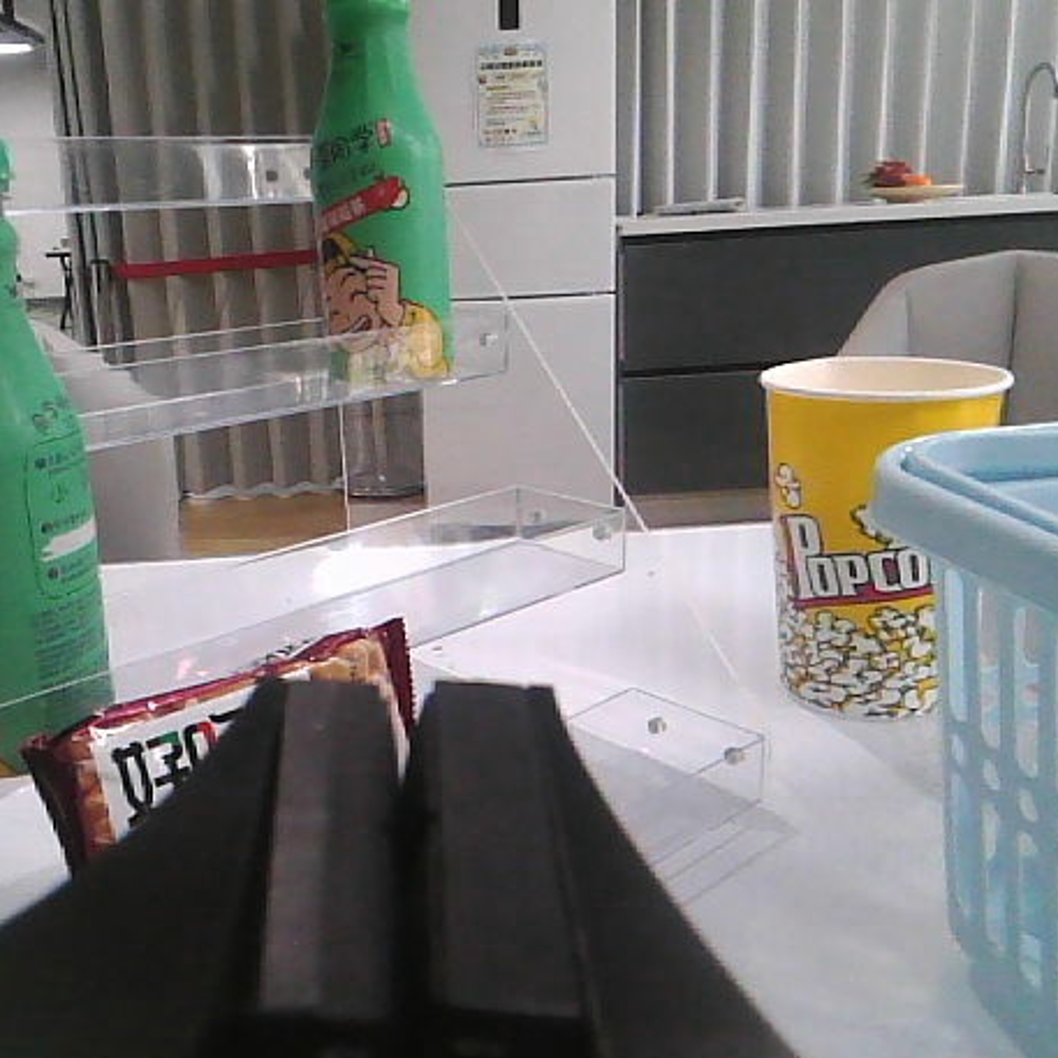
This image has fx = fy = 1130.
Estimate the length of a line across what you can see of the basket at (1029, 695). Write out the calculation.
Real span ≈ 20.3 cm
Edges: (1004, 429), (1004, 1031)
Apparent span = 1031 − 429 = 602 px
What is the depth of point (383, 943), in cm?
7.6
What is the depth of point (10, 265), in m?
0.361
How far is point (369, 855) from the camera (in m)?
0.086
